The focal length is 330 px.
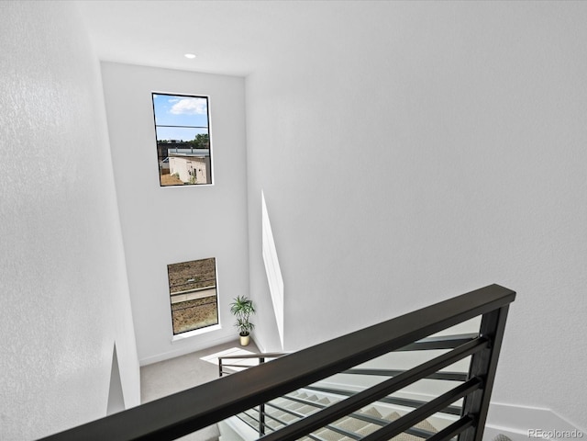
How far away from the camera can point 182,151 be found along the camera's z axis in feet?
17.7

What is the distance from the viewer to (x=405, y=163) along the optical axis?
2.20m

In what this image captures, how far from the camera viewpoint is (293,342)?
4.27m

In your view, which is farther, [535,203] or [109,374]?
[109,374]

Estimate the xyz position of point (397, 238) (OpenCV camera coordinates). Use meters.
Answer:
(0.72, 0.12, 2.32)

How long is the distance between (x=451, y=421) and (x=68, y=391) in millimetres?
1873

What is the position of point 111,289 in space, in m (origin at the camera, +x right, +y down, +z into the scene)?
(-1.56, 0.59, 2.85)

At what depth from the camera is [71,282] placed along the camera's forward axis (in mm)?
1481

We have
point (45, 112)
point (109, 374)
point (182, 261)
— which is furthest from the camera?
point (182, 261)

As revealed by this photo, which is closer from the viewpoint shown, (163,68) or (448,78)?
(448,78)

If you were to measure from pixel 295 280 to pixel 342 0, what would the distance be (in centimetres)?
283

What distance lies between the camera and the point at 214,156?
544 centimetres

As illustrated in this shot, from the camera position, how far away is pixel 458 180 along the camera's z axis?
1854 millimetres

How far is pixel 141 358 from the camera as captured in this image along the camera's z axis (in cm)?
550

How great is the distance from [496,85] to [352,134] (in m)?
1.20

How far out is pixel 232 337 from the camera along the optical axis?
6191mm

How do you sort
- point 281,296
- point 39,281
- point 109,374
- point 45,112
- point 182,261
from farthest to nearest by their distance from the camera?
point 182,261, point 281,296, point 109,374, point 45,112, point 39,281

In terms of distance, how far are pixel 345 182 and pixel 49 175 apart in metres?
2.10

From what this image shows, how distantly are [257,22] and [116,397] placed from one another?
3555mm

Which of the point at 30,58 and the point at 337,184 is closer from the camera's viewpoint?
the point at 30,58

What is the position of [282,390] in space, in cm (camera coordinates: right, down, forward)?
(-2, 25, 49)

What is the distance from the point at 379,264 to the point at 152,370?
4.64 metres

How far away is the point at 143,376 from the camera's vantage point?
5309mm
